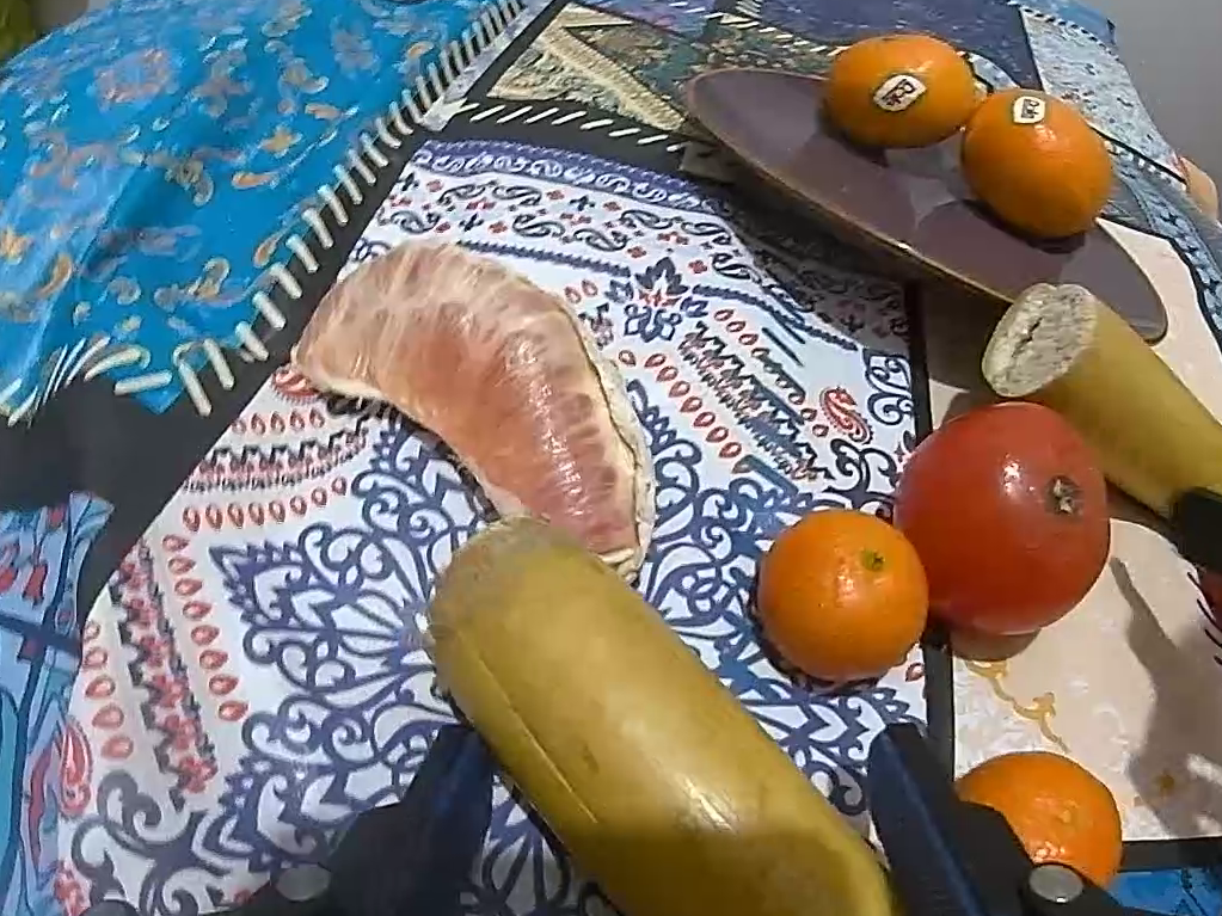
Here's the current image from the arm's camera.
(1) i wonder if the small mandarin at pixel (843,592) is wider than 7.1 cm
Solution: nope
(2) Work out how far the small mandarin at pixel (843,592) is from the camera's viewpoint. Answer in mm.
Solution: about 131 mm
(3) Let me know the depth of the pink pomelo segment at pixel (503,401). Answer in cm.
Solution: about 15 cm
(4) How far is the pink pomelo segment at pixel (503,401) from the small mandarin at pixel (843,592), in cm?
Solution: about 8 cm
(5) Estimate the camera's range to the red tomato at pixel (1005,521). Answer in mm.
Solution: about 131 mm
